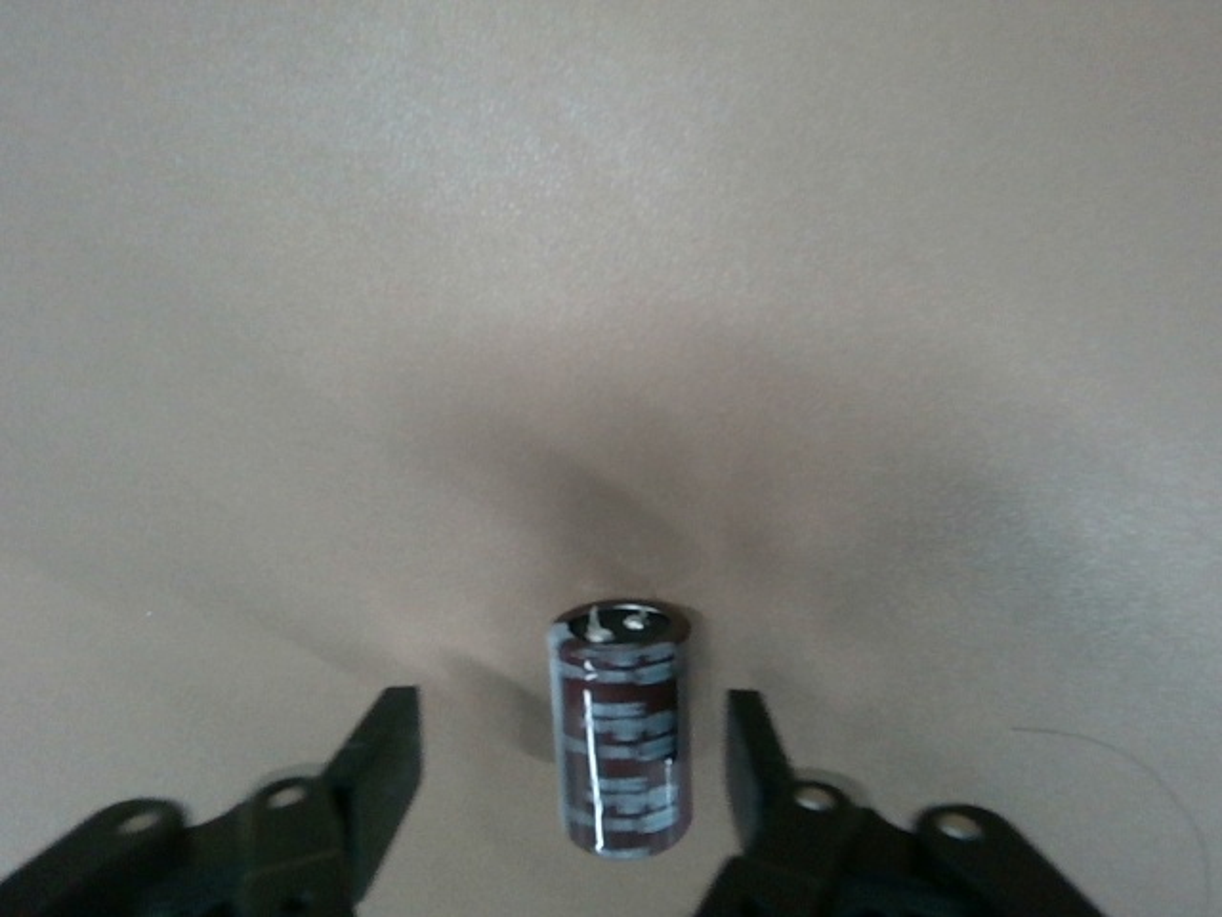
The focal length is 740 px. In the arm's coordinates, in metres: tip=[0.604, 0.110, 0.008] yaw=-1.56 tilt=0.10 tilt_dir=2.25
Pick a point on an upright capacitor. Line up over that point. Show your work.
Upright capacitor: at (623, 725)
Where the gripper would land: (570, 746)
Offset right in the picture ≈ 0.013 m
Offset up in the picture ≈ 0.013 m
Picture right, in the arm's axes = (cos(yaw), sin(yaw)) = (cos(-1.56), sin(-1.56)) = (0.011, -1.000)
Picture up, in the arm's axes = (-sin(yaw), cos(yaw)) = (1.000, 0.011)
Move = offset right * picture right + offset up * picture up = 0.013 * (0.011, -1.000) + 0.013 * (1.000, 0.011) = (0.013, -0.013) m
Target = tip + move = (0.604, 0.110) + (0.013, -0.013) = (0.617, 0.097) m
Distance to move = sqrt(0.013^2 + (-0.013)^2) = 0.018 m
Lined up to begin with (within 0.02 m)? 0.018 < 0.02, so yes
